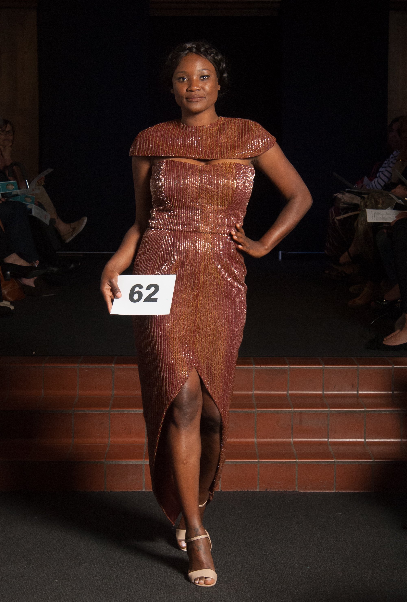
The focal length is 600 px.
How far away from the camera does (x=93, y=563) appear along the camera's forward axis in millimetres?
1917

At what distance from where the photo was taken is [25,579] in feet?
5.96

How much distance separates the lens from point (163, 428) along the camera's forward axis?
185cm

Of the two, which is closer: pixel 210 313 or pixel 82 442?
pixel 210 313

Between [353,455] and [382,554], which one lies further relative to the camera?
[353,455]

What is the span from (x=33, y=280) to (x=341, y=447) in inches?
128

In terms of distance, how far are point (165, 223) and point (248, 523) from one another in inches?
44.7

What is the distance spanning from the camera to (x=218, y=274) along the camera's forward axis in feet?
6.06

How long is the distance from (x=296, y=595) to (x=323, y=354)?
1.44m

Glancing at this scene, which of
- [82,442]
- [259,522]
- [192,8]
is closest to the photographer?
[259,522]

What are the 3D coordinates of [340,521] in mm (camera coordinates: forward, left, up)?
(2199, -501, -808)

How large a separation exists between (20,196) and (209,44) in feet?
10.6

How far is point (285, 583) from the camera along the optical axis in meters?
1.79

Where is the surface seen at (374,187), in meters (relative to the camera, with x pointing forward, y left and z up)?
(4.97, -1.42, 0.94)

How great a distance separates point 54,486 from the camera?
249 centimetres

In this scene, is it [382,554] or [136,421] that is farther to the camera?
[136,421]

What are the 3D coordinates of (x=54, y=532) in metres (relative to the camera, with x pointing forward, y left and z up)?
(2.12, 0.53, -0.82)

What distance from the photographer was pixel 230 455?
2533mm

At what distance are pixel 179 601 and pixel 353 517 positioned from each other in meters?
0.82

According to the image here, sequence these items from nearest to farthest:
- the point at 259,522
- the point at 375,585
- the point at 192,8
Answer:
the point at 375,585 → the point at 259,522 → the point at 192,8

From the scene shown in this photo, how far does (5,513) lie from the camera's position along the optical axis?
7.45ft

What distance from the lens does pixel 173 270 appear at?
1.82 metres

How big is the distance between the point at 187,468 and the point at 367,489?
1051 mm
